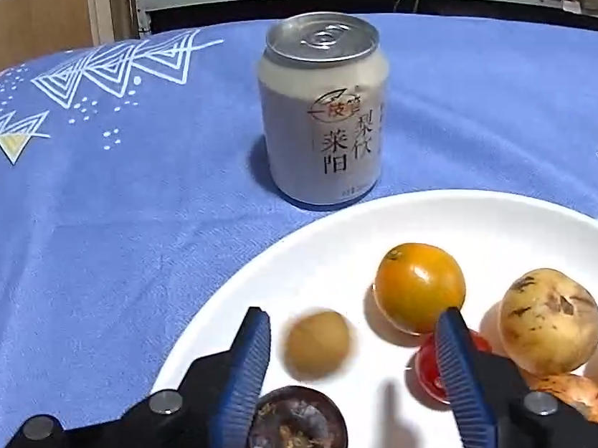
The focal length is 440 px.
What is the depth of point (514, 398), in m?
0.080
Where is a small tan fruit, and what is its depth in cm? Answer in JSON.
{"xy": [318, 342], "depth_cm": 16.3}
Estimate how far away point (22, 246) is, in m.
0.213
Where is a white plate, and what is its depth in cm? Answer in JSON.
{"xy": [502, 226], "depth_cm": 20.1}
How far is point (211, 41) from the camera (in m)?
0.351
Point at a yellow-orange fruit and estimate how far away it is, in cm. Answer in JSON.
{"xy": [420, 287], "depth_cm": 16.4}
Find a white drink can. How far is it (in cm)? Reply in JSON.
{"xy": [323, 112], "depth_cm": 19.4}
